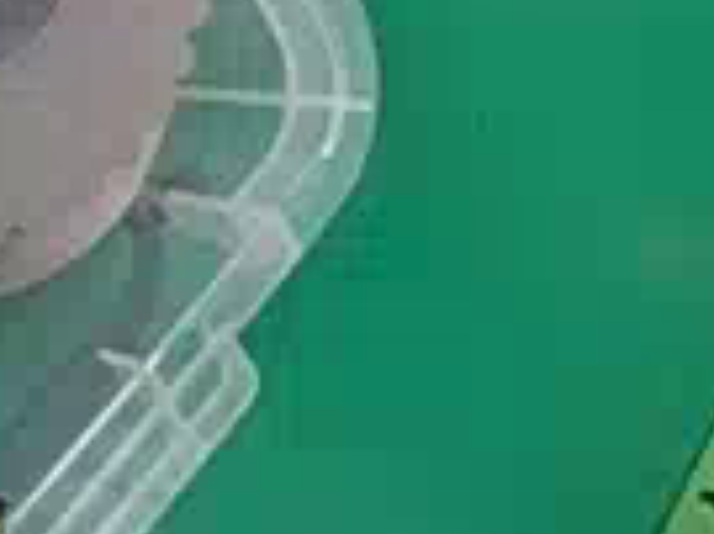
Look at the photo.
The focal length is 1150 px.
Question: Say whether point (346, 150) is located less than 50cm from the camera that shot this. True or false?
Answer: true

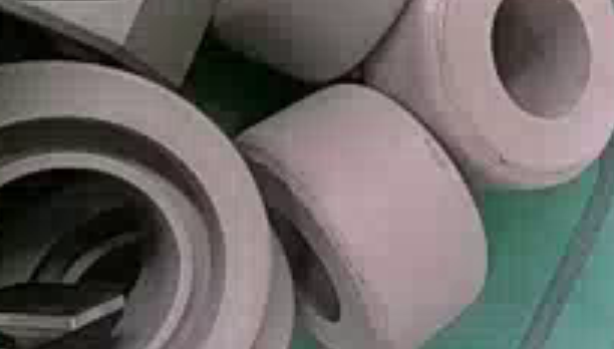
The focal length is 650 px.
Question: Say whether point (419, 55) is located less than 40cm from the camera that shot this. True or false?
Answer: true

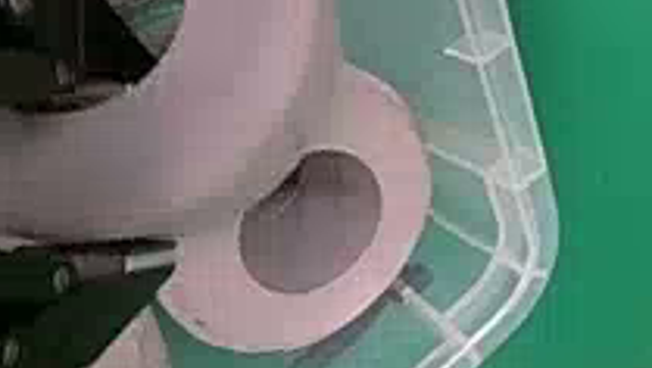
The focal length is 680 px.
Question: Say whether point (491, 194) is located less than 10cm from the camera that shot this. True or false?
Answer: false

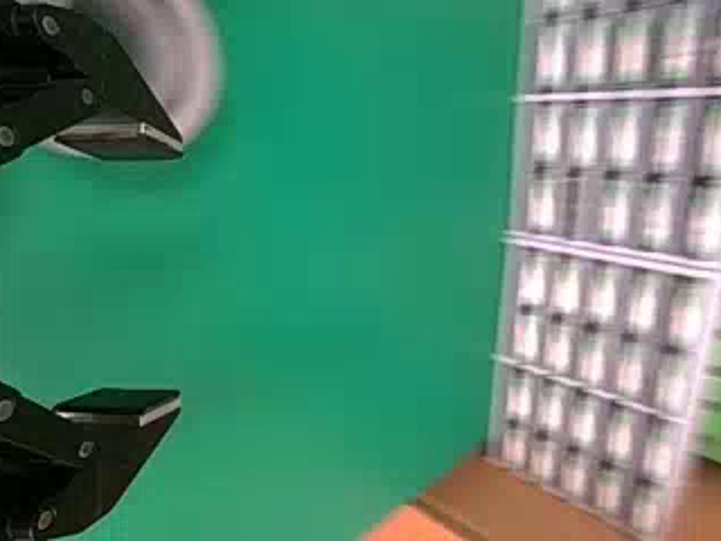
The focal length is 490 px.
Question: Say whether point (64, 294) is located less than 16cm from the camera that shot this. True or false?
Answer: false

